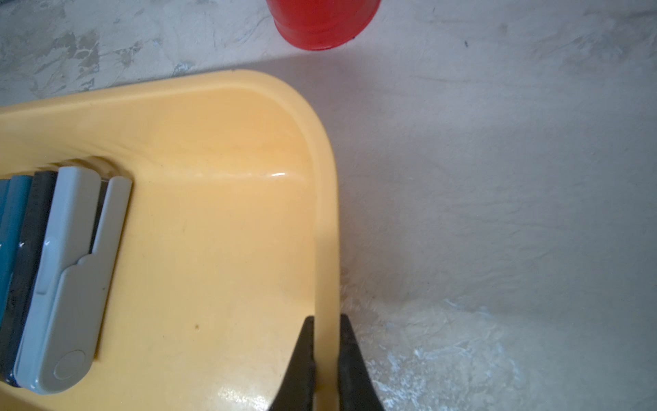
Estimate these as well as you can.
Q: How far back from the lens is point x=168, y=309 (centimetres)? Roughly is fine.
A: 17 cm
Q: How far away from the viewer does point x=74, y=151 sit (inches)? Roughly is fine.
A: 7 in
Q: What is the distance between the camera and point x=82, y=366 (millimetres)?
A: 167 mm
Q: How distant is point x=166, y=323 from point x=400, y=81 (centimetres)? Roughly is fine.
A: 24 cm
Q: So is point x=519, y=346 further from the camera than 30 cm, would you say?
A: no
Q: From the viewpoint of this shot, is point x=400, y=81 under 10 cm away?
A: no
